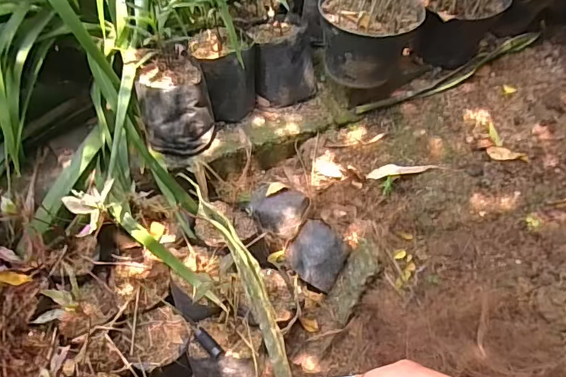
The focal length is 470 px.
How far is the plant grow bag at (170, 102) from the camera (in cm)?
85.4
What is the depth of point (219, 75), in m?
0.86
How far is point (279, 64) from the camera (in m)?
0.89
